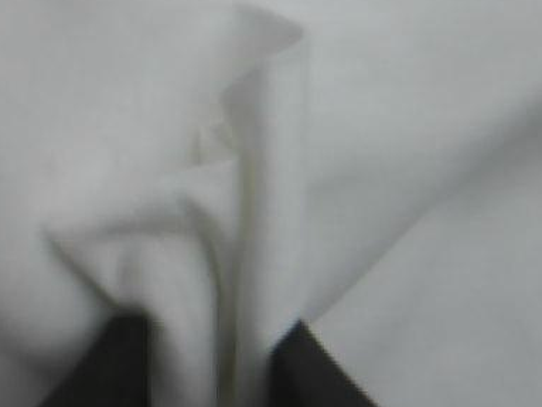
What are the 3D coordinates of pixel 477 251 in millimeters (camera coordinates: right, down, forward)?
(46, 11, 162)

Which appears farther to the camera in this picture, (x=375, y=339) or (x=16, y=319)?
(x=375, y=339)

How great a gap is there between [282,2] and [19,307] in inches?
3.14

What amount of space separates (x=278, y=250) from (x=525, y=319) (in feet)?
0.265

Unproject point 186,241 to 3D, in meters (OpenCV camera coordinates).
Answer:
(-0.014, 0.006, 0.114)

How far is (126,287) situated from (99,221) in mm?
11

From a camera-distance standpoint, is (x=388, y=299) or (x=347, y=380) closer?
(x=347, y=380)

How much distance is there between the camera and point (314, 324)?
0.145 m

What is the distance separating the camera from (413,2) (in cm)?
15.5

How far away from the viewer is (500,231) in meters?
0.165

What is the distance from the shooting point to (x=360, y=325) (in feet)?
0.489

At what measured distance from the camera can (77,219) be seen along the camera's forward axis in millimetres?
110

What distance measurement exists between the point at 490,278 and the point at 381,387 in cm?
3.5

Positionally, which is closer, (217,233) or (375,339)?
(217,233)

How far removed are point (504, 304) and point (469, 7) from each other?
0.219ft

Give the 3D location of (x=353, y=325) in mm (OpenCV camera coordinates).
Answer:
(17, 25, 148)

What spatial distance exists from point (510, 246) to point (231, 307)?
79 mm

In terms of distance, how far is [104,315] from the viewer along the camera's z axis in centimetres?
11.1

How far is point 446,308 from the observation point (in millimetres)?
160

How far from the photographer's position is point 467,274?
0.530ft

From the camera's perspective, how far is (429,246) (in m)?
0.157
